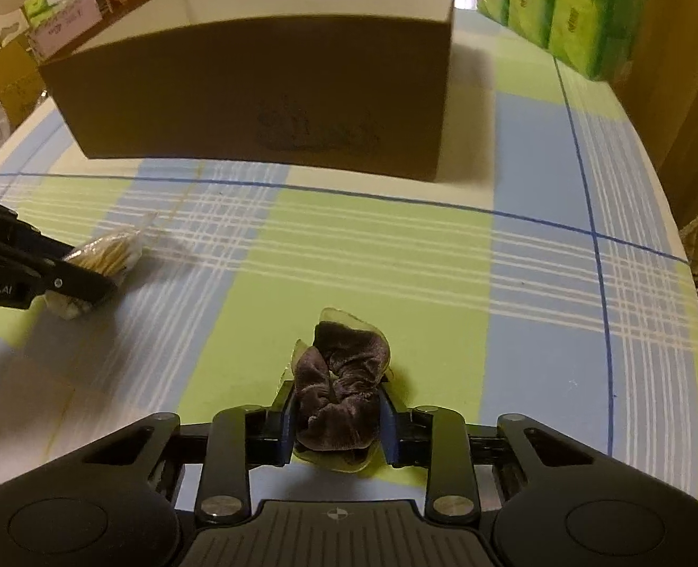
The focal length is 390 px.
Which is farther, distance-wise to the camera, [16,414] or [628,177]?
[628,177]

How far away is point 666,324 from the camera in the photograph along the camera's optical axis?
194mm

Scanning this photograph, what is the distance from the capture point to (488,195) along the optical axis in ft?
0.856

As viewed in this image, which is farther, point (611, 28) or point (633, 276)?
point (611, 28)

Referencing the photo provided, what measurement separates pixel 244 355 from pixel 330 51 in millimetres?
179

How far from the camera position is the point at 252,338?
210 millimetres

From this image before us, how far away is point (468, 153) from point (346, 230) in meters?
0.122

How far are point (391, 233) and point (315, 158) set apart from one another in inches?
3.31

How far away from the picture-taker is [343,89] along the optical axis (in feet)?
0.728

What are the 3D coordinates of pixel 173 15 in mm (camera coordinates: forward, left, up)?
(383, 220, 347)

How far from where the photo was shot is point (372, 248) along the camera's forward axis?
0.788 ft

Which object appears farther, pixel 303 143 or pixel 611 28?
pixel 611 28

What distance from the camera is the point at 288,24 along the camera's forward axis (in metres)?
0.189

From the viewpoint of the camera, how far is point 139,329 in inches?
8.52

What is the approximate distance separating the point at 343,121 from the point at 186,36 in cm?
12.1

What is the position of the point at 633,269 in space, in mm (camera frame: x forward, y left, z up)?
(219, -195, 11)

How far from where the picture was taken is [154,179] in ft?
0.981

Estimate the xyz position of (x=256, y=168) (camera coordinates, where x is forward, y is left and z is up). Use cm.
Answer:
(29.0, 7.1, 8.9)

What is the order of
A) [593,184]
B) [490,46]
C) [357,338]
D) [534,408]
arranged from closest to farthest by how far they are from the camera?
[357,338], [534,408], [593,184], [490,46]

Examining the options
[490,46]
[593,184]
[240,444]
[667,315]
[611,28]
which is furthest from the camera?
[490,46]

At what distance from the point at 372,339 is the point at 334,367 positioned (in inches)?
0.66

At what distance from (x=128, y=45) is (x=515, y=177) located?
11.81 inches

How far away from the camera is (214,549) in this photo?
0.044 meters
